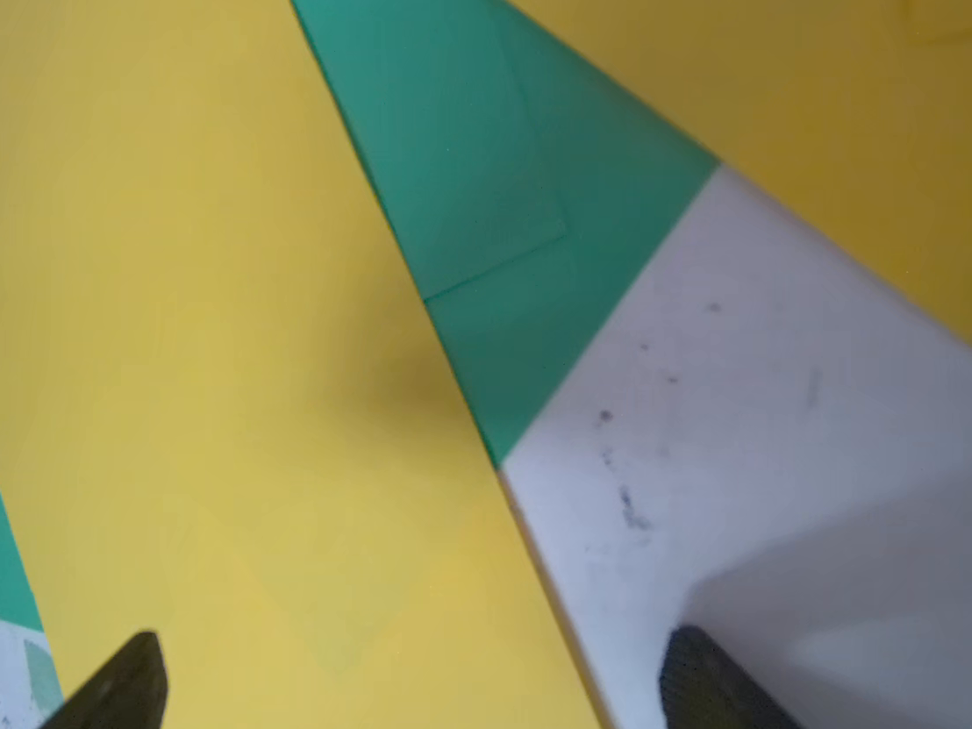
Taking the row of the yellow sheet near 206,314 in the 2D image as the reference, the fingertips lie below it.
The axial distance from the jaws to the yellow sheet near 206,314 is 0.08 m.
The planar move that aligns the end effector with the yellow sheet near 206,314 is 0.06 m left and 0.02 m up.
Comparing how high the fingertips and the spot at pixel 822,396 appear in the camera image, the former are lower.
